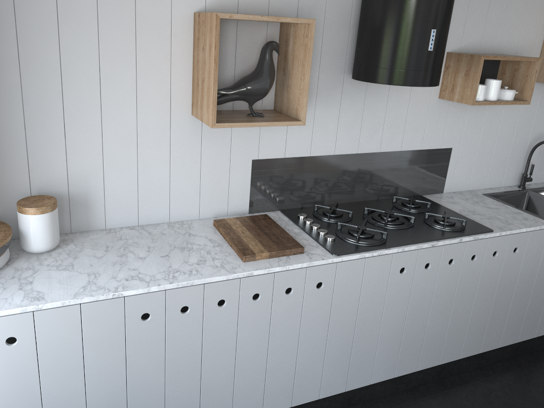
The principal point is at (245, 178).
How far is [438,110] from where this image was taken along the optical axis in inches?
109

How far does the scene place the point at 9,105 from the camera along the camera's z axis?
1.89 m

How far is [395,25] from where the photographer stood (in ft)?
6.77

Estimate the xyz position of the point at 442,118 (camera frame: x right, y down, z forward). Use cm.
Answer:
(117, -36, 279)

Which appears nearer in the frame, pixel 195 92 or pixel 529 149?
pixel 195 92

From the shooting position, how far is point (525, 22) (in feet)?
9.21

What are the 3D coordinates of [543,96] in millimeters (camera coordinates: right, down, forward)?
(1952, -539, 3068)

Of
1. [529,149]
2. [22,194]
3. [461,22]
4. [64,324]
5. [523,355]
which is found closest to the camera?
[64,324]

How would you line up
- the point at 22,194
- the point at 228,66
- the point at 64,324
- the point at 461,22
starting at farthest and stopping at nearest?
the point at 461,22 → the point at 228,66 → the point at 22,194 → the point at 64,324

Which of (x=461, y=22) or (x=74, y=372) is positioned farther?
(x=461, y=22)

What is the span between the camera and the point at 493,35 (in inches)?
108

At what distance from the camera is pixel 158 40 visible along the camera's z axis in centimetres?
203

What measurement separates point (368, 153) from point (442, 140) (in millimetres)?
535

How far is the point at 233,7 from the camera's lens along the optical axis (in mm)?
2115

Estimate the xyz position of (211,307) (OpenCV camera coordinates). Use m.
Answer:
(-0.13, 0.52, 1.88)

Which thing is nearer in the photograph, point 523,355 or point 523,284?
point 523,284

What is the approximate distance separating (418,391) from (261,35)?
2.06 meters

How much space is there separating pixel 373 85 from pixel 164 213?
4.25ft

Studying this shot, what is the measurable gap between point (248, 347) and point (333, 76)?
1.39 metres

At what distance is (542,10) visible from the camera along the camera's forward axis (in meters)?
2.83

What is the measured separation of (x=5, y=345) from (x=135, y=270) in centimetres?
51

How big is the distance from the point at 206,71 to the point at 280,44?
477mm

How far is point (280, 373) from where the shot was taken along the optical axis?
7.03 feet
